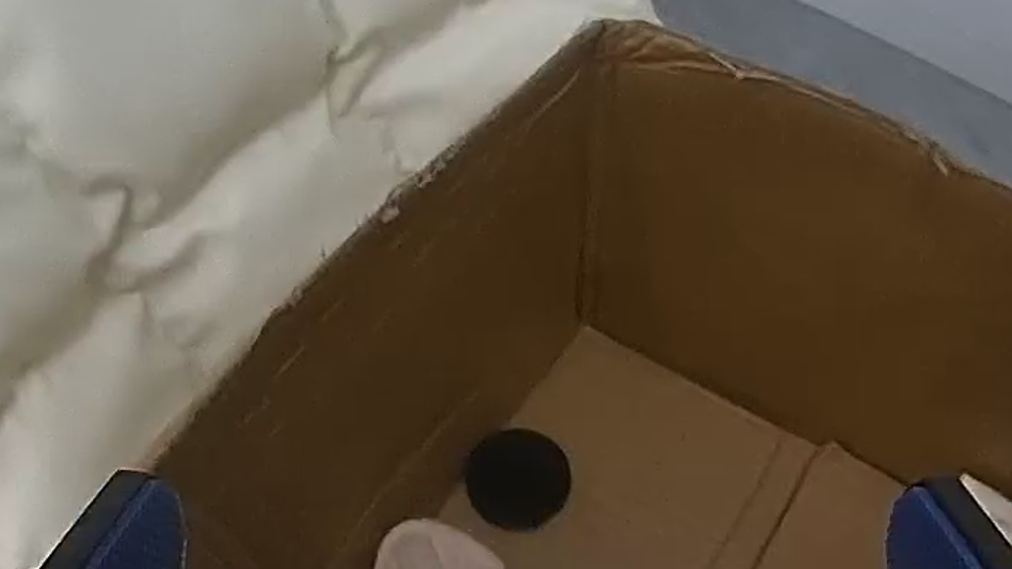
Locate the open cardboard box at pixel x=845, y=213 first; is the cream padded chair at pixel x=133, y=96 on its left or right side in the image? Answer in JSON.
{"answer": "left"}

To put the cream padded chair at pixel x=133, y=96 where the black disc at pixel x=518, y=478 is, should it go right or left in the photo? Answer in JSON.
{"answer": "right"}

Is a finger opening of 10 centimetres wide enough for the black disc at pixel x=518, y=478? Answer in JSON.
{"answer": true}

For moving the black disc at pixel x=518, y=478 to the cream padded chair at pixel x=133, y=96, state the direction in the image: up or down. Answer in JSON.
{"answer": "up"}

On screen, must the cream padded chair at pixel x=133, y=96 move down or up to reach the open cardboard box at pixel x=845, y=213? Answer in JSON.
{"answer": "down"}

